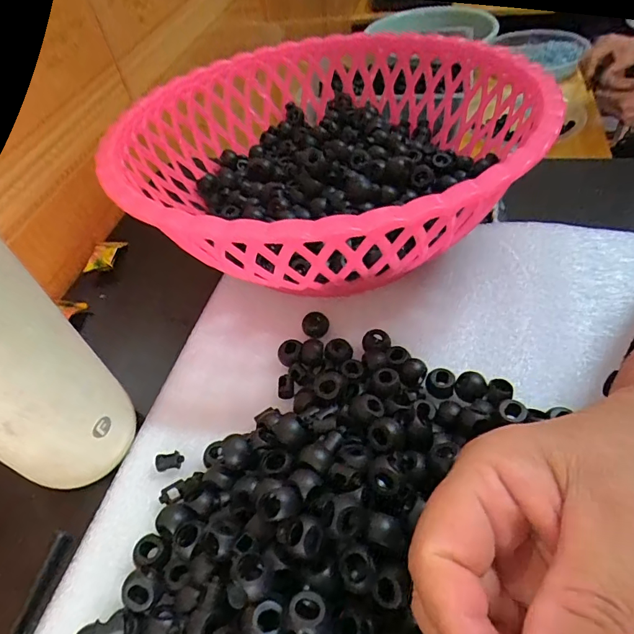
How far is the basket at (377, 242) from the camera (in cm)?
35.9
